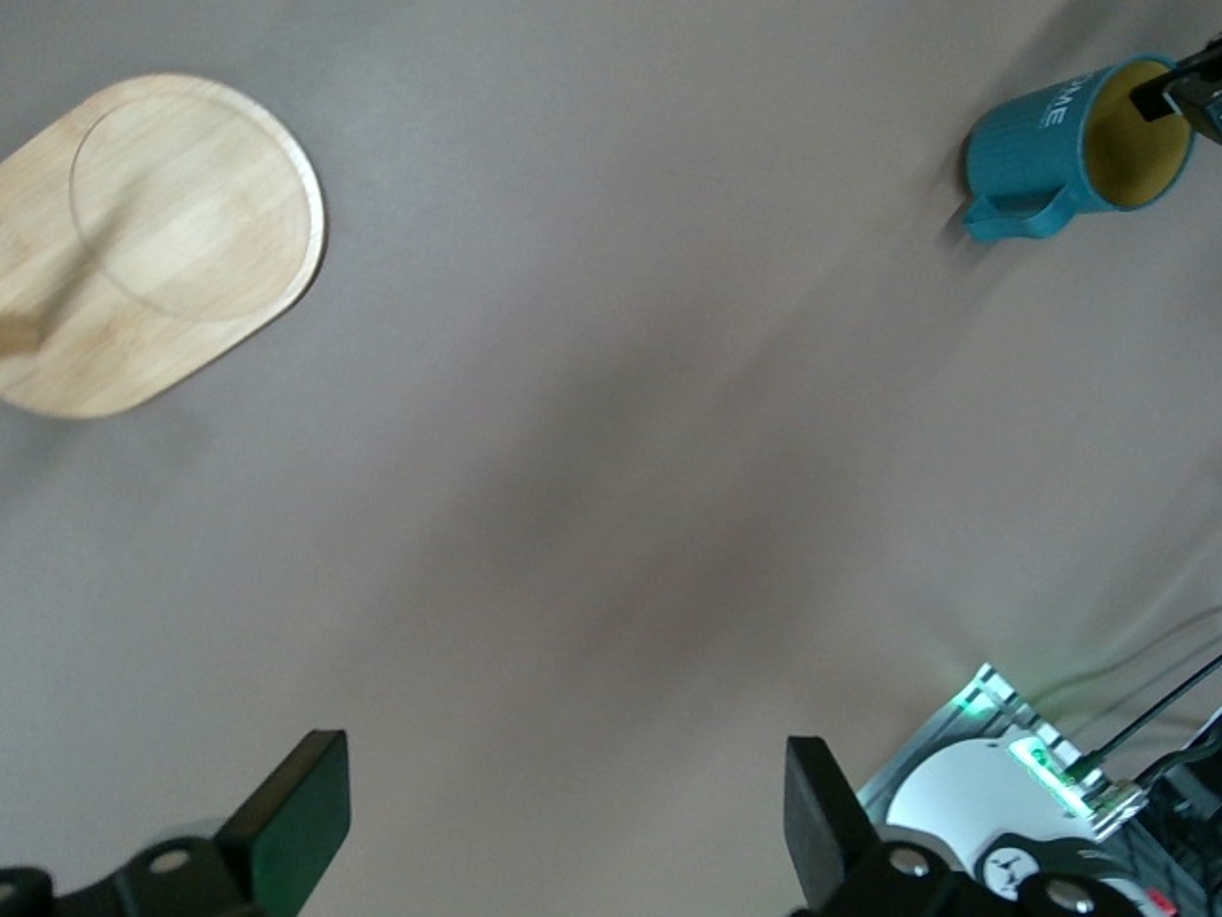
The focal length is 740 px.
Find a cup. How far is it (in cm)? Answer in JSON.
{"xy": [1062, 151], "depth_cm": 42.1}
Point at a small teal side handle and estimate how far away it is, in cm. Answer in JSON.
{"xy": [995, 218], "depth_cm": 48.0}
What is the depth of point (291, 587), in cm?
47.8
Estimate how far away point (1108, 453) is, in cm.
60.3
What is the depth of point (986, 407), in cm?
56.4
